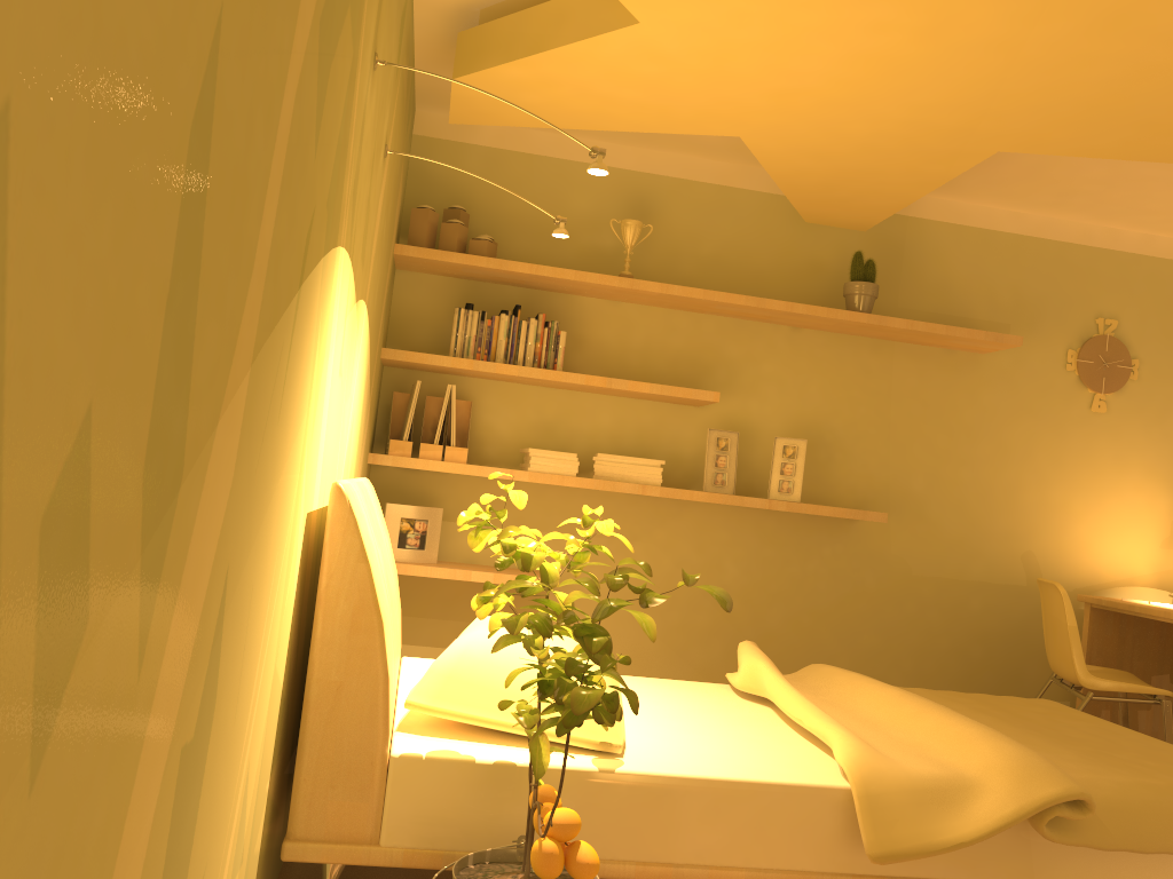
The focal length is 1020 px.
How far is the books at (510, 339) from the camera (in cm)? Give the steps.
Edges: (515, 313), (506, 364)
Actual size: about 20.5 cm
Size in pixels = sqrt((515 - 506)^2 + (364 - 313)^2) = 52 px
Distance from the camera = focal length * actual size / size in pixels = 1020 * 20.5 / 52 = 402.1 cm
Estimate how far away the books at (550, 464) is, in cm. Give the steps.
Edges: (522, 465), (579, 465)
Actual size: about 23.2 cm
Size in pixels = 579 - 522 = 57 px
Distance from the camera = focal length * actual size / size in pixels = 1020 * 23.2 / 57 = 415.2 cm
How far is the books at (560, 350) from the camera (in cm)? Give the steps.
Edges: (563, 330), (558, 370)
Actual size: about 16.1 cm
Size in pixels = sqrt((563 - 558)^2 + (370 - 330)^2) = 40 px
Distance from the camera = focal length * actual size / size in pixels = 1020 * 16.1 / 40 = 410.6 cm
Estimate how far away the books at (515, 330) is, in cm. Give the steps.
Edges: (517, 304), (512, 364)
Actual size: about 24.2 cm
Size in pixels = sqrt((517 - 512)^2 + (364 - 304)^2) = 60 px
Distance from the camera = focal length * actual size / size in pixels = 1020 * 24.2 / 60 = 411.4 cm
